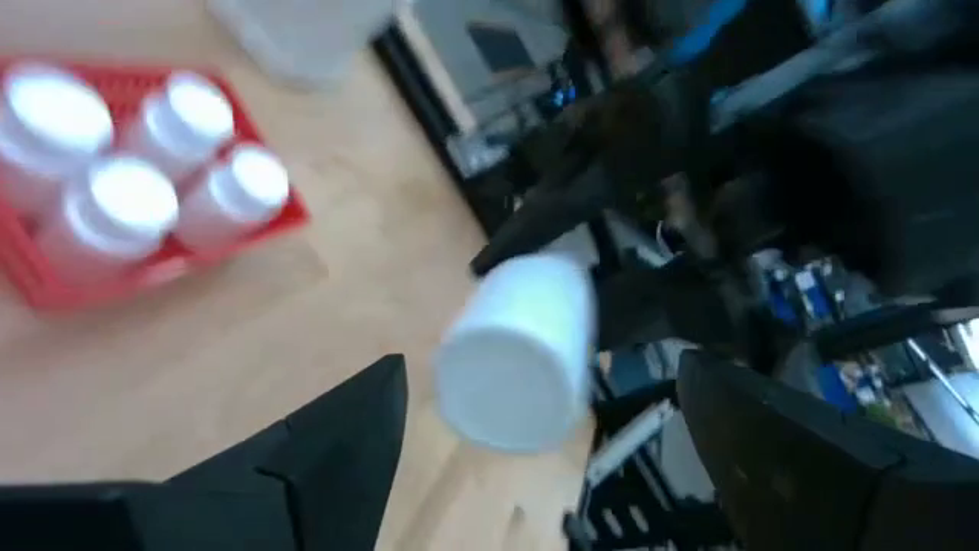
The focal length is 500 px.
To tow the red basket seen at (61, 288) closer to the centre of the photo, which side of it should the rope be tied to, left or right?
[A] right
[B] left

A

For the quickest grab of the red basket seen at (61, 288), should the gripper parked at the right or left edge of the picture be used?
[A] left
[B] right

A

